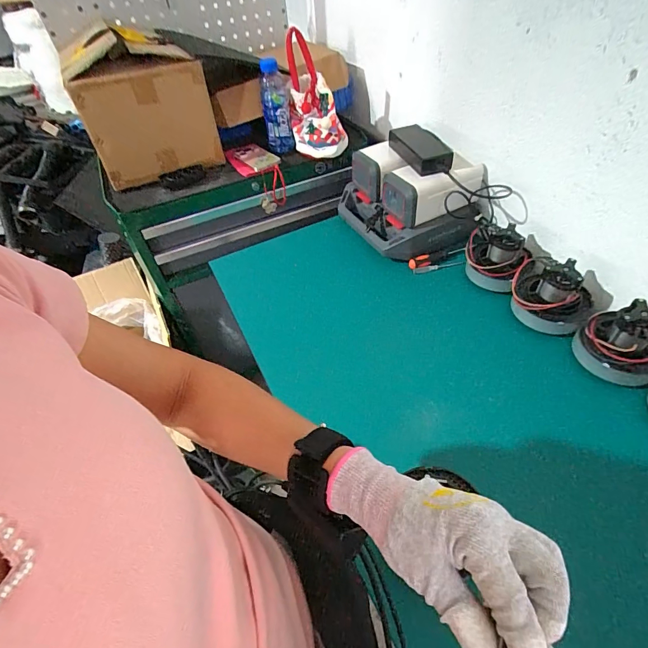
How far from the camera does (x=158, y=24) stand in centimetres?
99.7

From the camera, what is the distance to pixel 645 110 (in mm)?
542

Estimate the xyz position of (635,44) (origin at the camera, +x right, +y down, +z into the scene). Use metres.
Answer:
(0.424, -0.380, 0.519)

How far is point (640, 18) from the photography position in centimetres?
50.5

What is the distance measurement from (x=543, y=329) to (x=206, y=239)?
2.683 feet

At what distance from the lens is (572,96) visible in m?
0.64

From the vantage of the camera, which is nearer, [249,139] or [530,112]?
[530,112]

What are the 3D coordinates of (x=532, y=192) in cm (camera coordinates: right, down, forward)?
(41.8, -26.4, 76.5)

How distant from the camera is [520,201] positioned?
78.0cm

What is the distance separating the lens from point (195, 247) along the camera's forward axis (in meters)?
1.02

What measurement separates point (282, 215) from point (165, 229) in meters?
0.32

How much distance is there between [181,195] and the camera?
3.052 ft

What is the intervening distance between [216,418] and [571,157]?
711 mm

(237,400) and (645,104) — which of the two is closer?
(237,400)

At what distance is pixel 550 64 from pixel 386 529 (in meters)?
0.79

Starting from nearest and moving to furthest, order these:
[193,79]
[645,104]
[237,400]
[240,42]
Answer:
[237,400] < [645,104] < [193,79] < [240,42]

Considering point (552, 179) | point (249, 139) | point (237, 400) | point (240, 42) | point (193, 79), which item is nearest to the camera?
point (237, 400)

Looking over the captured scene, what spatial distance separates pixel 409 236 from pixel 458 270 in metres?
0.13

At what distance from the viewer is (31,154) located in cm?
157.1

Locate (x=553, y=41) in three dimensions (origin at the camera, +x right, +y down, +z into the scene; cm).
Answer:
(36.9, -45.4, 61.3)

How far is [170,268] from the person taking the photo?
1.03 metres

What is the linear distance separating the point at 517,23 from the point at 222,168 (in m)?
0.67

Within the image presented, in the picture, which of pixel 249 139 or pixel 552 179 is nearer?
pixel 552 179
